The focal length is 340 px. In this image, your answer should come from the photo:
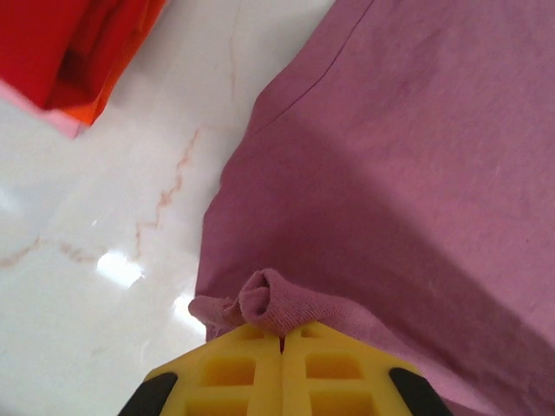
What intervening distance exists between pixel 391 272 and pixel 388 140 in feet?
0.25

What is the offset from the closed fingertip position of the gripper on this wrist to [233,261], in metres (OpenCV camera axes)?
(-0.024, -0.007, 0.083)

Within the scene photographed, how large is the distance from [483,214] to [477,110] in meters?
0.06

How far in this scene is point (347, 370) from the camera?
0.236ft

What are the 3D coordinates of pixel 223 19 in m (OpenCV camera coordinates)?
(-0.028, -0.095, 0.171)

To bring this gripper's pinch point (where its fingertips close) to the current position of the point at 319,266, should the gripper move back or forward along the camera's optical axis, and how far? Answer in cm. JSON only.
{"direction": "forward", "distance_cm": 9.7}

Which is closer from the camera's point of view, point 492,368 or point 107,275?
point 107,275

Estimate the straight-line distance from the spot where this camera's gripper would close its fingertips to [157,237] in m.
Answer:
0.12

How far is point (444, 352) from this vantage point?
0.21 meters

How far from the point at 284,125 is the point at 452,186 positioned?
10.4cm

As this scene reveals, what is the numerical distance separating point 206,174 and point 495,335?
20.5 cm

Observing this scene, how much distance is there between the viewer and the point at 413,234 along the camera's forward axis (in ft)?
0.65

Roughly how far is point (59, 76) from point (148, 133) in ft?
0.18

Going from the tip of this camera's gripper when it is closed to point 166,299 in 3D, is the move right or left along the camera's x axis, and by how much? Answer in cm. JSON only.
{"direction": "left", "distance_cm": 6.5}

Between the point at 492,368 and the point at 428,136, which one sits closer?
the point at 428,136

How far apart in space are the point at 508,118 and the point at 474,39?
0.05 metres

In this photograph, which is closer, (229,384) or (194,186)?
(229,384)

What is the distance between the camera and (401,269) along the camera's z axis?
20.1 cm

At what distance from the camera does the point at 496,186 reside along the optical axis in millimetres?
200

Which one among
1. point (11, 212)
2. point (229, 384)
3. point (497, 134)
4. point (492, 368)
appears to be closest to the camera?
point (229, 384)

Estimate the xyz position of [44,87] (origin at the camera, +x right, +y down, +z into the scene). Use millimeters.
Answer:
(-78, -40, 113)

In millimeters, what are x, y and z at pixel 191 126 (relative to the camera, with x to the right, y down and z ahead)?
(-45, -42, 177)

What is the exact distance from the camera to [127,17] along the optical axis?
0.439ft

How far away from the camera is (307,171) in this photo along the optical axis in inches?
7.27

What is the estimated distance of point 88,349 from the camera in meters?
0.19

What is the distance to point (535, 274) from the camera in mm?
212

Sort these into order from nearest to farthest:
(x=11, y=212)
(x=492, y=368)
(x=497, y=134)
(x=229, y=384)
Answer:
(x=229, y=384)
(x=11, y=212)
(x=497, y=134)
(x=492, y=368)
